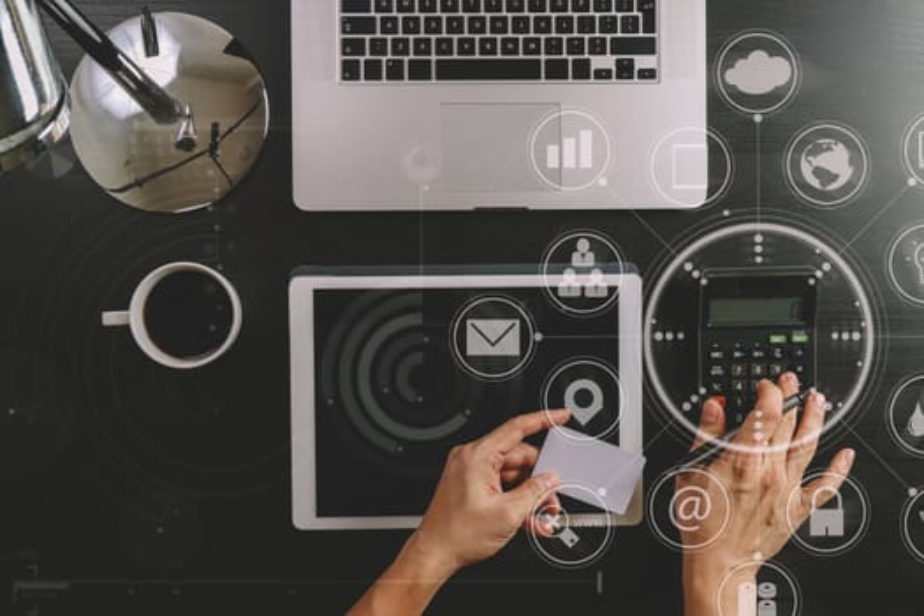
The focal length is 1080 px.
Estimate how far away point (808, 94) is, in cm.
92.8
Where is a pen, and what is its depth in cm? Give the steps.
Location: (726, 439)
Endpoints: (674, 469), (814, 389)
Span in the image = sqrt((814 - 674)^2 + (469 - 389)^2) = 161 px
True span ≈ 13.7 cm
Distance from the camera = focal length * true span / span in the image = 1080 * 13.7 / 161 = 91.9 cm
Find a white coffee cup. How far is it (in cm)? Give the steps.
Location: (141, 326)
Endpoints: (102, 317), (242, 317)
Span in the image = 242 - 102 = 140 px
True span ≈ 11.4 cm
Distance from the camera = focal length * true span / span in the image = 1080 * 11.4 / 140 = 87.9 cm
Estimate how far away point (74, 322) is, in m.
0.932
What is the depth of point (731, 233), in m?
0.928
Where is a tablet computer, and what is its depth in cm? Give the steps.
Location: (447, 377)
Endpoints: (293, 419), (638, 321)
Span in the image = sqrt((638 - 293)^2 + (419 - 321)^2) = 359 px
True span ≈ 30.5 cm
Distance from the camera = focal length * true span / span in the image = 1080 * 30.5 / 359 = 91.8 cm
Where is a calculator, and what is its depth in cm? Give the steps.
Location: (754, 333)
Endpoints: (727, 421), (787, 270)
Span in the image = sqrt((787 - 727)^2 + (421 - 270)^2) = 162 px
True span ≈ 13.6 cm
Distance from the camera = focal length * true span / span in the image = 1080 * 13.6 / 162 = 90.7 cm
